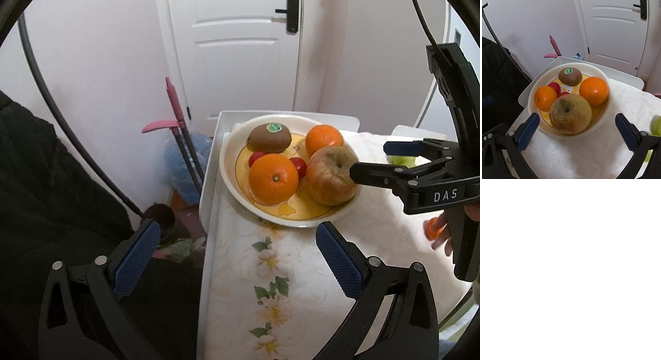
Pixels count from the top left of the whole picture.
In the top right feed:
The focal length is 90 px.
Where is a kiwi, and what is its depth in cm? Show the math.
Pixel: (570, 77)
Endpoints: (557, 77), (582, 77)
Apparent size = 582 - 557 = 25 px
Real size ≈ 6.2 cm
Depth = focal length · real size / apparent size = 90 · 6.2 / 25 = 22.3 cm
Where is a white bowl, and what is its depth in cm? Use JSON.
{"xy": [532, 105], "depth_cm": 19.4}
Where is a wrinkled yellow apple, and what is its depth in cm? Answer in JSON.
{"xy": [570, 114], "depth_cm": 12.5}
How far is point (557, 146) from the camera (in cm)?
15.5
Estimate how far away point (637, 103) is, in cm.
17.2
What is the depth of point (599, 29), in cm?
86.0
